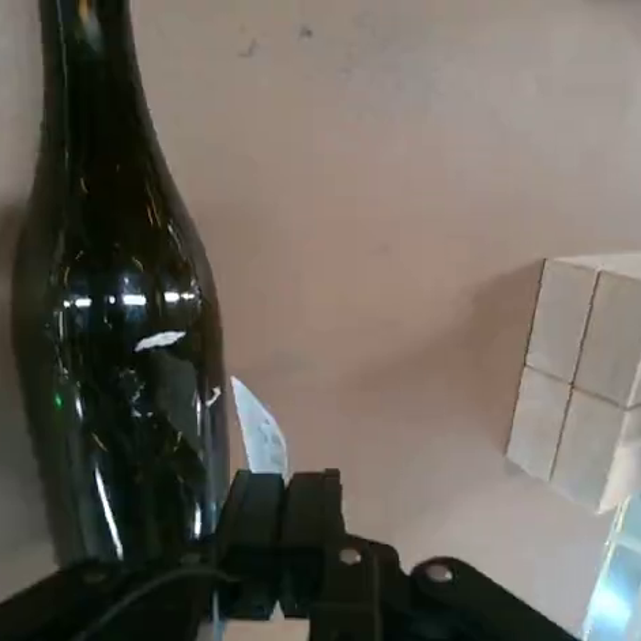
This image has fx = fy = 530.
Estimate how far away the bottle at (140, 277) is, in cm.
20.0
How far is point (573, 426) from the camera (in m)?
0.445
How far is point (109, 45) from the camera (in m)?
0.189
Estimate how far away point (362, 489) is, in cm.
41.3
